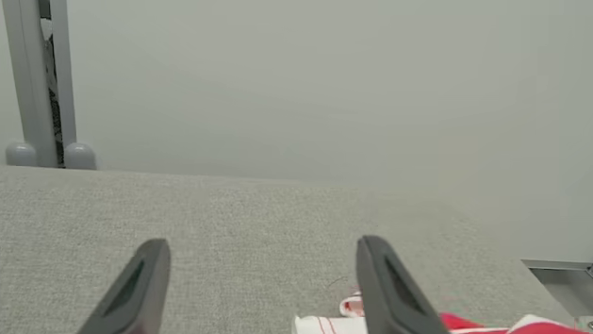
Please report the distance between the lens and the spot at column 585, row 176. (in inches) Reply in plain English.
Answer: The depth of the spot at column 585, row 176 is 31.8 inches.
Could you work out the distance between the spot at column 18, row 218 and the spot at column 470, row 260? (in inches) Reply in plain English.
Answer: The distance of the spot at column 18, row 218 from the spot at column 470, row 260 is about 12.2 inches.
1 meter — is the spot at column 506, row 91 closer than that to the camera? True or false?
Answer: true
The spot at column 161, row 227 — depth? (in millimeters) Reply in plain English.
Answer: From the lens, the spot at column 161, row 227 is about 295 millimeters away.
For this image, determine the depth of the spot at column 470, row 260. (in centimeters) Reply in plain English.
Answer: Looking through the camera, the spot at column 470, row 260 is about 34.7 centimeters away.
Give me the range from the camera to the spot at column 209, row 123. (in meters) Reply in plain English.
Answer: The spot at column 209, row 123 appears at a camera distance of 0.637 meters.
